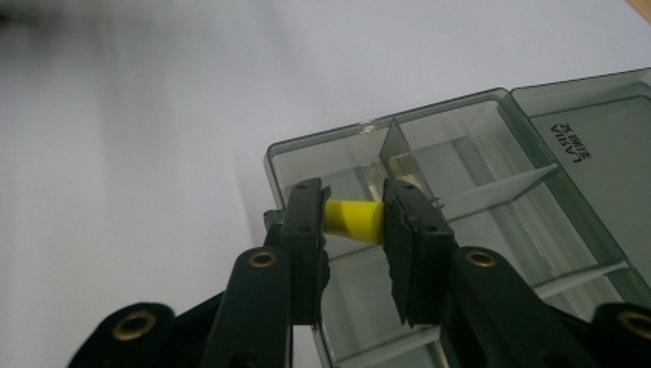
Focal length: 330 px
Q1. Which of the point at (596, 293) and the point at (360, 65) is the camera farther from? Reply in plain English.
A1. That's the point at (360, 65).

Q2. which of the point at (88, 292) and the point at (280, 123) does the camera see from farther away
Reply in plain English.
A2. The point at (280, 123) is further away.

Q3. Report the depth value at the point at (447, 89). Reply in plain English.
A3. The camera is 0.227 m from the point at (447, 89).

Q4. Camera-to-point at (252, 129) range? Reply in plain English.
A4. Close to 0.207 m.

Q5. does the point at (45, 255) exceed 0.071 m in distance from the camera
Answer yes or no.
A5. Yes

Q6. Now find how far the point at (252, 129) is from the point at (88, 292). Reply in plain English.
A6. ~0.121 m

